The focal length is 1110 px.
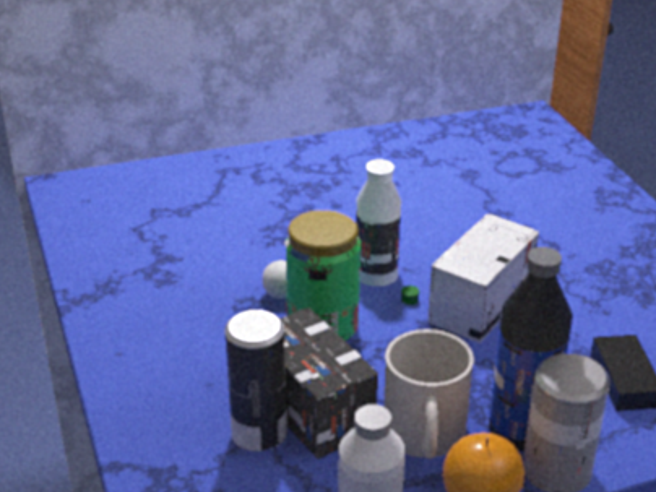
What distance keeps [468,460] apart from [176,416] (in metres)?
0.307

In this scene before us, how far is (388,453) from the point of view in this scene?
0.924 metres

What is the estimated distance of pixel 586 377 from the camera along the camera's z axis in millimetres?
962

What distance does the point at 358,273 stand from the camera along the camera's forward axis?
116.7cm

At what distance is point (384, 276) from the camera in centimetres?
128.2

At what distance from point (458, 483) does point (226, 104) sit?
2.425 ft

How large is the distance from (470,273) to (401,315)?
0.108 m

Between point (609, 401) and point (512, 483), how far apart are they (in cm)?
21.0

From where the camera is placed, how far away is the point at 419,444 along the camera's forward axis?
1.044 meters

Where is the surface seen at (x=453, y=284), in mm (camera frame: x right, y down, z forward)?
(135, 42, 1181)

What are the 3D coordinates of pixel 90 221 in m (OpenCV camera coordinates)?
(-0.292, -0.030, 1.402)

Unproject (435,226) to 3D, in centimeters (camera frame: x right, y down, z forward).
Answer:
(13.7, -2.5, 139.7)

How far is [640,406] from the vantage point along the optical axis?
1103 mm

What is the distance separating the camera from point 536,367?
0.999 metres

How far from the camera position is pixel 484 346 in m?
1.194

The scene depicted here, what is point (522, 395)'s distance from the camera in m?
1.020
